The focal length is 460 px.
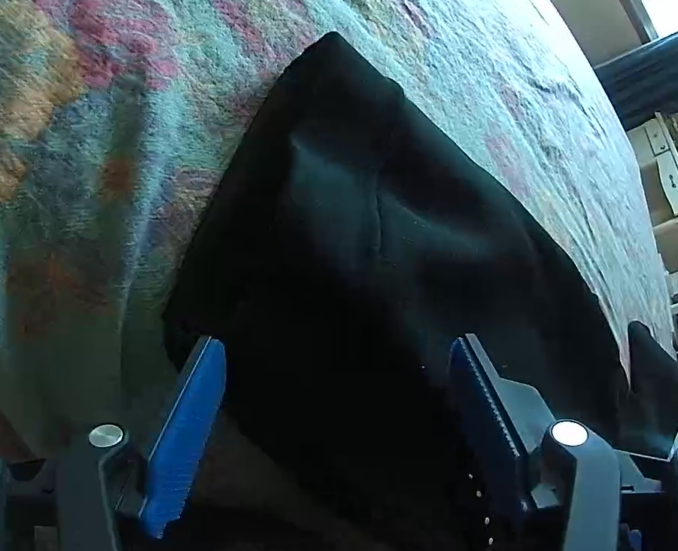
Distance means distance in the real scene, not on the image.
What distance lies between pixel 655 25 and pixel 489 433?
13.488ft

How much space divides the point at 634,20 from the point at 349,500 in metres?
3.92

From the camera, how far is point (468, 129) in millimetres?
348

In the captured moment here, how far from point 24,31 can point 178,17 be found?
72 millimetres

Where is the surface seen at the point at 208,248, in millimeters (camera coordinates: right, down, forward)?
(-42, -8, 147)

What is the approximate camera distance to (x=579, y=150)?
704mm

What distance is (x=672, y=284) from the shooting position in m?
2.23

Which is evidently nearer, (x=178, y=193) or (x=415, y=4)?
(x=178, y=193)

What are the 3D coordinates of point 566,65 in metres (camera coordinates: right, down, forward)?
(0.569, -0.505, 0.960)

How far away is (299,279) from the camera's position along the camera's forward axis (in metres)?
0.15

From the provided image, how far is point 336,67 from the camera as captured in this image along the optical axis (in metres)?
0.21

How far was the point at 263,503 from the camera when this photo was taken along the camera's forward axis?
0.15 metres

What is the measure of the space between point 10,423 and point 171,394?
2.36 inches

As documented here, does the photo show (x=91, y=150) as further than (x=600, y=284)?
No

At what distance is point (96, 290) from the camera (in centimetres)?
12.2

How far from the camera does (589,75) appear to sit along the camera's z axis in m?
1.34

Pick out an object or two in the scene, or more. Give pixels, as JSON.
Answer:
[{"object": "black pants", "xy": [396, 251]}]

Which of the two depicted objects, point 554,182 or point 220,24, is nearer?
point 220,24
